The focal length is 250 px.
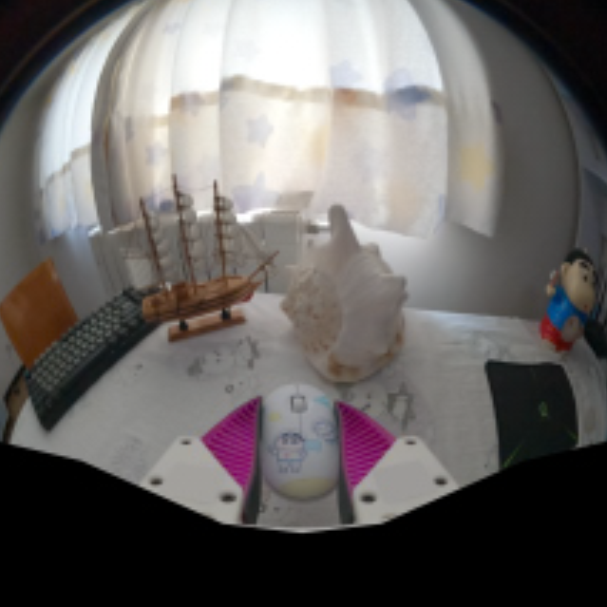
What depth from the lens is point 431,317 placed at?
414mm

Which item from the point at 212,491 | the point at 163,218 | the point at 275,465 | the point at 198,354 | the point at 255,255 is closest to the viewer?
the point at 212,491

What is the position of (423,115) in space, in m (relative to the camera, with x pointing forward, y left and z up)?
(0.318, -0.223, 0.351)

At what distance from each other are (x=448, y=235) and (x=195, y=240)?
0.615m

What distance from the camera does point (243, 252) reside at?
0.350 m

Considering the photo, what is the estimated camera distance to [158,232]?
0.861ft

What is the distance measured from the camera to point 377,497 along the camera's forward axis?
0.061 meters

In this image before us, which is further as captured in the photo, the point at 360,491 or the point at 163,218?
the point at 163,218

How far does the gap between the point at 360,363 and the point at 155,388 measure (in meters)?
0.272

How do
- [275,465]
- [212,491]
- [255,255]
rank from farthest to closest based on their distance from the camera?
[255,255] → [275,465] → [212,491]

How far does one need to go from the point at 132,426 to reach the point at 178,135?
0.621 metres

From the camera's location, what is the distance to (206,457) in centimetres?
8.1

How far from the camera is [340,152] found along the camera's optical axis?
0.435 metres

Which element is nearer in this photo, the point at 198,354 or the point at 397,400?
the point at 397,400

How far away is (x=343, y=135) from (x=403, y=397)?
47.5 cm

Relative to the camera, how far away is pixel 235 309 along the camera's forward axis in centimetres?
42.0

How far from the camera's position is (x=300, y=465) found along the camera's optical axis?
9.5 centimetres

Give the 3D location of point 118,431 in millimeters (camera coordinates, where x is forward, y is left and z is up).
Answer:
(207, 228, -157)

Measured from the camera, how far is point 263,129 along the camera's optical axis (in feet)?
1.515

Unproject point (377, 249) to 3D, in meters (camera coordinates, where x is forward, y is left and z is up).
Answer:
(0.326, -0.101, 0.074)

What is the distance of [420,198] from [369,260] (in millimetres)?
249

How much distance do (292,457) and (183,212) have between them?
291 millimetres
